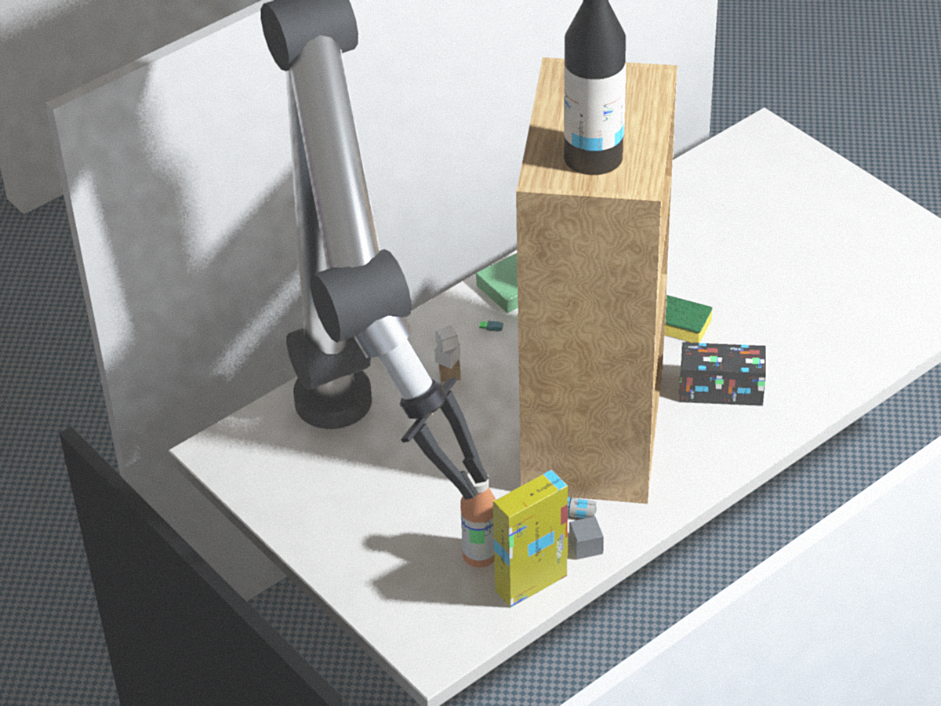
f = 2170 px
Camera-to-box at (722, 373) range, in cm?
321
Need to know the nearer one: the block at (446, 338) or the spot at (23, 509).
block at (446, 338)
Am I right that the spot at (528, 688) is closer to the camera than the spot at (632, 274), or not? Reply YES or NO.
NO.
